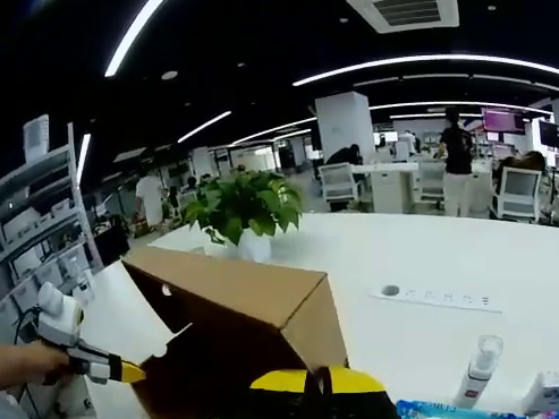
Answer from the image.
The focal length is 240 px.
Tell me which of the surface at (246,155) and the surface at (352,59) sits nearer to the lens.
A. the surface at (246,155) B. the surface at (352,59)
B

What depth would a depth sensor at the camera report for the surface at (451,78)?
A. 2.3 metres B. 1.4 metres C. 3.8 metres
C

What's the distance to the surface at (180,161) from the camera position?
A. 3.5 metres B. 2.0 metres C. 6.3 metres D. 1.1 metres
C

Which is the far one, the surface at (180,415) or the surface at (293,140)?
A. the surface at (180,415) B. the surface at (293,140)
B

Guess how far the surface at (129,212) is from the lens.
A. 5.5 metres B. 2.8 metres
A

